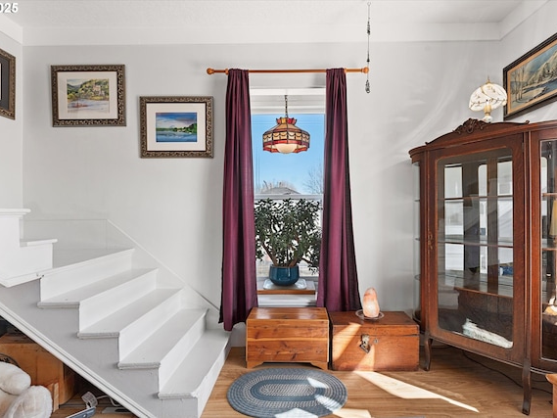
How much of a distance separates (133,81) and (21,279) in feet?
5.94

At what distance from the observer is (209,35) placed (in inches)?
110

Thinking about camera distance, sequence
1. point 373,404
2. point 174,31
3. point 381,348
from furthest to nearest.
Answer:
1. point 174,31
2. point 381,348
3. point 373,404

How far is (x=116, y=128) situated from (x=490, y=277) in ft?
9.90

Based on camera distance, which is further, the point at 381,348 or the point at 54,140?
the point at 54,140

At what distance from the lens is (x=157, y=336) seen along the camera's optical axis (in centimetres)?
219

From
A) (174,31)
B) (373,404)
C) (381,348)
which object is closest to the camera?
(373,404)

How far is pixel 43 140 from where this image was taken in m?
2.89

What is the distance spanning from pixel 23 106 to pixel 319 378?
320 cm

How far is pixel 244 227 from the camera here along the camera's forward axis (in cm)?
262

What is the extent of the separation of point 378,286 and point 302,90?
176 cm

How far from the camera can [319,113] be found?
3.12 m

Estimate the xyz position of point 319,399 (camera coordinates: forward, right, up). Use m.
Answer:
(1.97, 0.24, -1.13)

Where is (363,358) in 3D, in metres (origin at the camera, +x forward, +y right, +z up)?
(2.33, 0.60, -1.05)

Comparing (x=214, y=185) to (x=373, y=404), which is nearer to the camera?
(x=373, y=404)

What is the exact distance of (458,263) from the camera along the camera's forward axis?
2.19 m

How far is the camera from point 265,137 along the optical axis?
255 cm

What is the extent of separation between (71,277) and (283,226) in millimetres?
1552

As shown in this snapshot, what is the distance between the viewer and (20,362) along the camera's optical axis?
2044 mm

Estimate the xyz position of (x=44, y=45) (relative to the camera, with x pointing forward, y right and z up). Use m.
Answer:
(2.85, -1.96, 1.37)

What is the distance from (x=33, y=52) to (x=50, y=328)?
7.70ft

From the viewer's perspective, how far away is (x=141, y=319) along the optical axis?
208 cm

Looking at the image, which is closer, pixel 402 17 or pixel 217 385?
pixel 217 385
